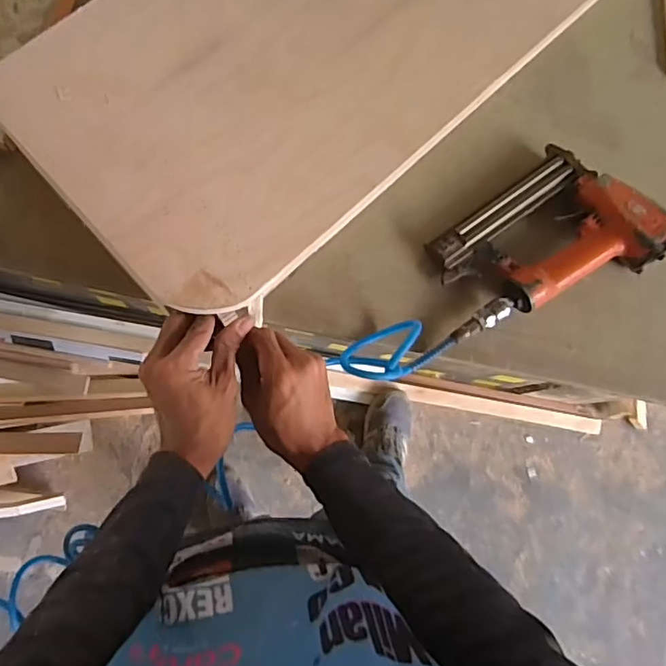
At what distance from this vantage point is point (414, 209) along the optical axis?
657mm

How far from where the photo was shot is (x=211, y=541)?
50.1cm

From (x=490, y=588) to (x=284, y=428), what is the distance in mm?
184

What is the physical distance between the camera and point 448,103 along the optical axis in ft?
1.65

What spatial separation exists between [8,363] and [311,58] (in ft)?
3.45

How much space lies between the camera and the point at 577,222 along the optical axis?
655 millimetres

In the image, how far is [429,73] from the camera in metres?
0.51

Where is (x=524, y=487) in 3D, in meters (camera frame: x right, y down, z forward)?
(0.436, 0.350, 1.400)

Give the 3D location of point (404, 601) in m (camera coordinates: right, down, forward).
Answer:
(0.046, 0.185, 0.417)

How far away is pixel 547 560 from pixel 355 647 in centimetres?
115.1

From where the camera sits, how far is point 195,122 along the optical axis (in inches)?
18.77

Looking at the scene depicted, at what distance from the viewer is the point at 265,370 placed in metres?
0.47

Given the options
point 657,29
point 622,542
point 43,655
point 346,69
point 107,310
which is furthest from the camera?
point 622,542

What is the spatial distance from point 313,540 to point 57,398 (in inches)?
36.32

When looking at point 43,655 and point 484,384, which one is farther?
point 484,384

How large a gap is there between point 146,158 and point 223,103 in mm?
90

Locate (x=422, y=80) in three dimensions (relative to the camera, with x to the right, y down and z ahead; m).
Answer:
(0.082, -0.242, 0.508)

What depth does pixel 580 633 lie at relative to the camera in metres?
1.37

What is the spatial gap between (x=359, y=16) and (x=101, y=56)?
0.26 meters

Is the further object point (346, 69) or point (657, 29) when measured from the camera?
point (657, 29)

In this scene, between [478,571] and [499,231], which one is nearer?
[478,571]

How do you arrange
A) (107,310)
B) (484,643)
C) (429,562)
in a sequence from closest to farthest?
(484,643) < (429,562) < (107,310)

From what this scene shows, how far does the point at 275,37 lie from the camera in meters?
0.50
